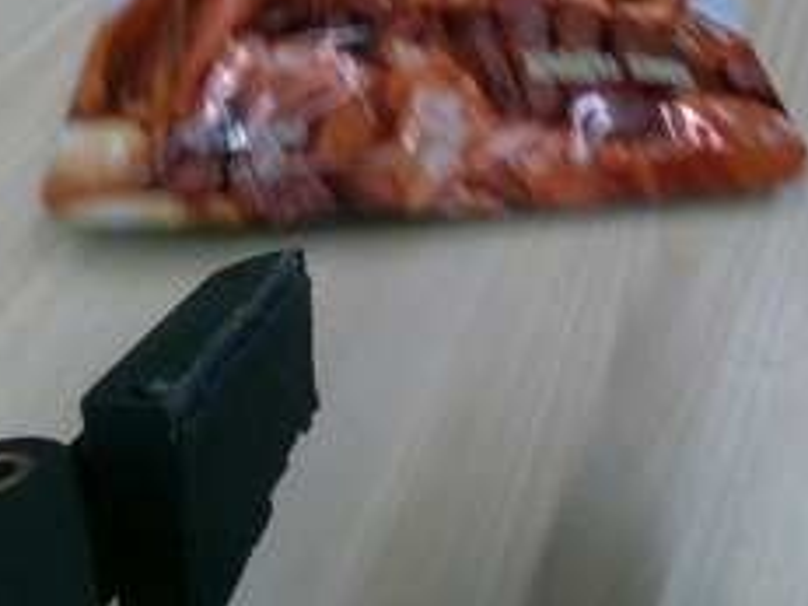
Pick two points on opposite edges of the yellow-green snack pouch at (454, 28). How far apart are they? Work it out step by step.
Physical size ~ 15.4 cm
Endpoints: (103, 28), (739, 28)
Size in pixels = 739 - 103 = 636 px
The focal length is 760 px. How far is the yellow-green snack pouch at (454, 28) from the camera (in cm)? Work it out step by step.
Distance from the camera = focal length * physical size / size in pixels = 760 * 15.4 / 636 = 18.4 cm
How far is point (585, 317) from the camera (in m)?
0.156
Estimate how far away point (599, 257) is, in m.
0.164
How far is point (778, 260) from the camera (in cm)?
16.9
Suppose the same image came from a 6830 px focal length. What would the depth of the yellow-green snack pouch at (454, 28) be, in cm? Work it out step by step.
Distance from the camera = focal length * physical size / size in pixels = 6830 * 15.4 / 636 = 165.4 cm
